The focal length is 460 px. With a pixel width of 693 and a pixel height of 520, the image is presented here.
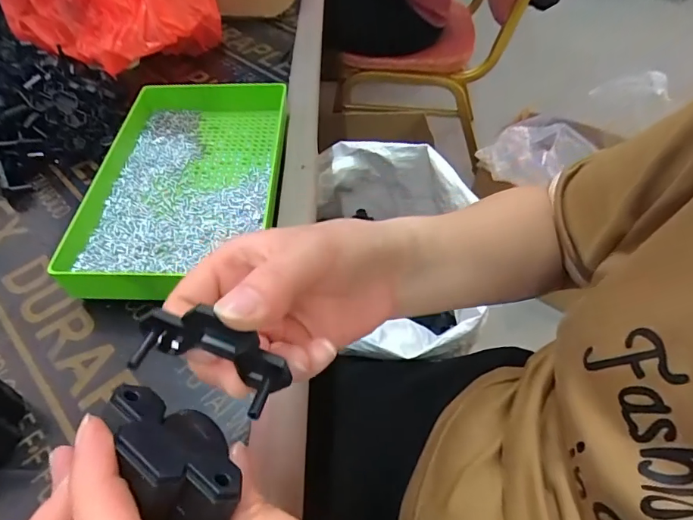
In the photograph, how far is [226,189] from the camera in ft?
1.26

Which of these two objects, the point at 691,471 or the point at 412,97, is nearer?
the point at 691,471

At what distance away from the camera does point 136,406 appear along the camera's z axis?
0.15 metres

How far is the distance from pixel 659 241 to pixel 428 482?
0.667ft

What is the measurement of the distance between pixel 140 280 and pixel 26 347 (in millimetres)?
96

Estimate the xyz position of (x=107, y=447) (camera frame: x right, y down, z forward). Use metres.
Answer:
(-0.073, 0.057, 0.134)

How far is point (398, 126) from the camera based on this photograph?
3.688 feet

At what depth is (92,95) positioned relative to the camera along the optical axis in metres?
0.45

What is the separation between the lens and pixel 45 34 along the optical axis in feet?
1.75

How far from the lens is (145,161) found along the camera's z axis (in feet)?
1.32

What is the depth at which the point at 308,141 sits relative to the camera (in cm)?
64.8

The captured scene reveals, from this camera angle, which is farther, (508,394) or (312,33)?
(312,33)

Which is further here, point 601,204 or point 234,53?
point 234,53

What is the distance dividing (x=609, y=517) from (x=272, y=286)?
0.20 m

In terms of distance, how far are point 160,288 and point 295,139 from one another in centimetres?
38.4

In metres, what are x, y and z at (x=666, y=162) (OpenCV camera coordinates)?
(0.166, -0.051, 0.252)

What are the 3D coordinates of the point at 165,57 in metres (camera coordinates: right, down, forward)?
(-0.219, -0.243, 0.532)

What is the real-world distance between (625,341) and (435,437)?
0.16 metres

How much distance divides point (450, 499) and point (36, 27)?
2.207ft

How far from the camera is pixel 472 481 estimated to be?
303mm

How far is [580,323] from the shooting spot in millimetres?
270

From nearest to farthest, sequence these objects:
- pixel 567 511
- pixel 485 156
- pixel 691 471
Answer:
pixel 691 471 → pixel 567 511 → pixel 485 156

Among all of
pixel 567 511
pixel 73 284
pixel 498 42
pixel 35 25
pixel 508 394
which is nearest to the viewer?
pixel 567 511
